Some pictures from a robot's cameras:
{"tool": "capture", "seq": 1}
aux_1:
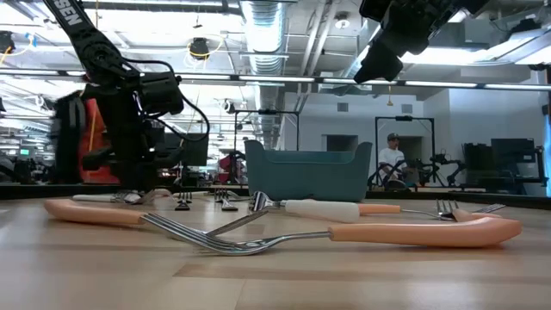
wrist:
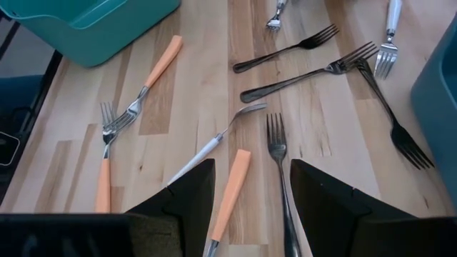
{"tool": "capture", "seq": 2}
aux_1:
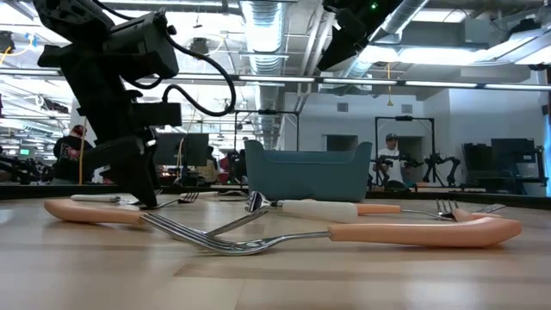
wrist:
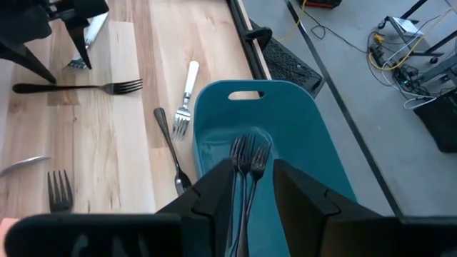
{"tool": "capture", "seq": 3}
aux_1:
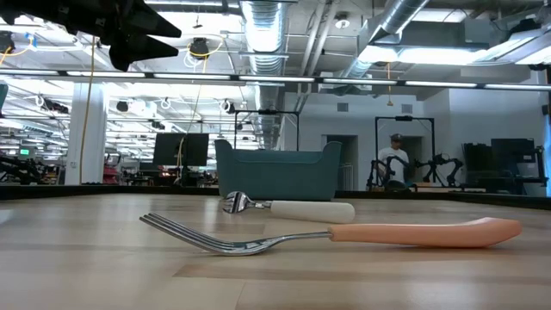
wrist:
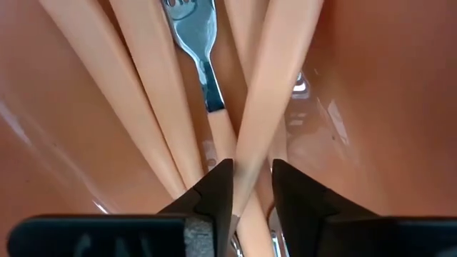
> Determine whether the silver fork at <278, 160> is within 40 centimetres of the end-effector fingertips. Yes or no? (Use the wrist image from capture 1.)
yes
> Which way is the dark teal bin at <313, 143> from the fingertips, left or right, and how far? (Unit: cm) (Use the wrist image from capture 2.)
11.2 centimetres right
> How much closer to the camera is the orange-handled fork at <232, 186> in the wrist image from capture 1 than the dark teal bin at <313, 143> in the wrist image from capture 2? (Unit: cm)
6.8 centimetres
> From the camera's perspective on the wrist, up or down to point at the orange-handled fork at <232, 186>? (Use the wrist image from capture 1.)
down
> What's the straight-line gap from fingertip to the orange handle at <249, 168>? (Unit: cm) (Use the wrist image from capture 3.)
approx. 0.3 centimetres
